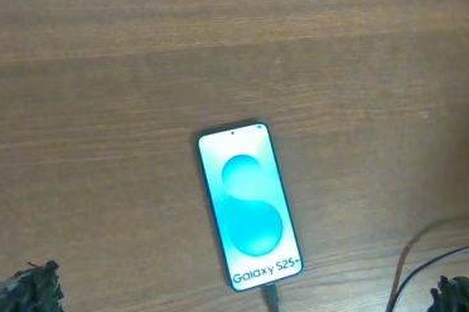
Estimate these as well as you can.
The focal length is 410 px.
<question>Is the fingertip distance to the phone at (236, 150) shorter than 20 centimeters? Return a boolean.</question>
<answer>False</answer>
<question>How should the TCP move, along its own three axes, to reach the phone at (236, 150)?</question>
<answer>Left by 1.9 centimeters; down by 10.9 centimeters; forward by 30.0 centimeters</answer>
